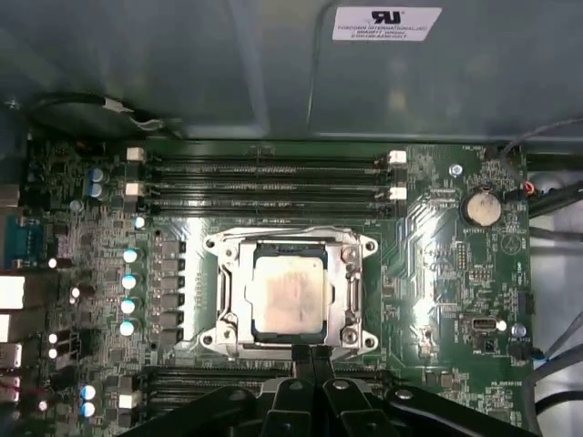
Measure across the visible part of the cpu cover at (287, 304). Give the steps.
Real size ≈ 6.8 cm
Endpoints: (286, 228), (288, 349)
Size in pixels = sqrt((288 - 286)^2 + (349 - 228)^2) = 121 px
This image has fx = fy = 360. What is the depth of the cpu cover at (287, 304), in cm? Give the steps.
Depth = focal length * real size / size in pixels = 360 * 6.8 / 121 = 20.2 cm
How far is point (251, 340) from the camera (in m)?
0.203
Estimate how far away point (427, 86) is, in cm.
15.0
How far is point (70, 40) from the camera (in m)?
0.124
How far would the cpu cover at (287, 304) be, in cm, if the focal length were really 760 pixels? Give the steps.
Depth = focal length * real size / size in pixels = 760 * 6.8 / 121 = 42.7 cm
